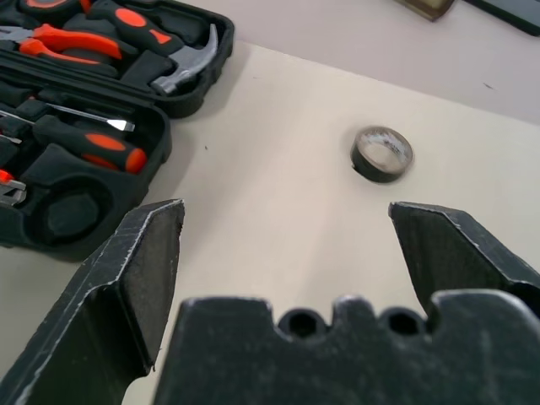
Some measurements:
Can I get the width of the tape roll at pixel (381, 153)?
2.0 in
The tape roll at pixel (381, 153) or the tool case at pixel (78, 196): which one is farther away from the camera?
The tape roll
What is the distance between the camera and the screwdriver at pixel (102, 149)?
10.0 in
